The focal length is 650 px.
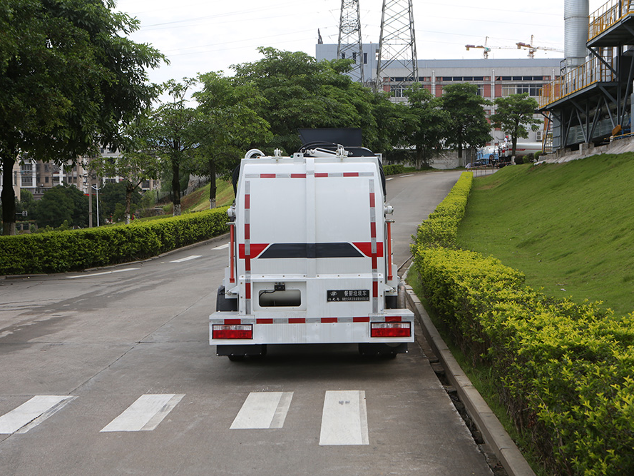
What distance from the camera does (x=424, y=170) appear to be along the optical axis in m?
73.4

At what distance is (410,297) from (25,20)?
12.4 m

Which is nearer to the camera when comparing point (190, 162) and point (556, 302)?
point (556, 302)

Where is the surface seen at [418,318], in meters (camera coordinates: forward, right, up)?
(11.91, 1.85, -1.47)

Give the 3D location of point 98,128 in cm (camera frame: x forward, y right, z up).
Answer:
(1976, -662, 331)

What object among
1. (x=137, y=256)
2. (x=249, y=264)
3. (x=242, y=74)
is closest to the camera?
(x=249, y=264)

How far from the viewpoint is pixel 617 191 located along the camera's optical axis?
19836mm

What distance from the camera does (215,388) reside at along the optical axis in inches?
315

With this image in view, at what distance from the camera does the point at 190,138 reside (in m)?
31.2

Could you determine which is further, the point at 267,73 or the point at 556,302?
the point at 267,73

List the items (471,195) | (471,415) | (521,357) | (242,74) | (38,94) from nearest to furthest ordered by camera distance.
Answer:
(521,357), (471,415), (38,94), (471,195), (242,74)

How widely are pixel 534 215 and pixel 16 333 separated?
1840cm

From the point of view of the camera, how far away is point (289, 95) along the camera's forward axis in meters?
43.9

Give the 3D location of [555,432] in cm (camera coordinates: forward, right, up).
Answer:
(450, 164, -134)

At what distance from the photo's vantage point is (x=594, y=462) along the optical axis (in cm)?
392

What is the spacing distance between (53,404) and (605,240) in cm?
1287

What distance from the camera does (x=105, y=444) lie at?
20.0 feet

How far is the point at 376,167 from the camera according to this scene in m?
8.42

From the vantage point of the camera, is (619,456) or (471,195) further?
(471,195)

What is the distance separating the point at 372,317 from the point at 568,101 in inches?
1249

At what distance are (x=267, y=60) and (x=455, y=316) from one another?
132 feet

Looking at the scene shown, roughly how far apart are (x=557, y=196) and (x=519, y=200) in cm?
399

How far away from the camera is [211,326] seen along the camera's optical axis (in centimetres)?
816
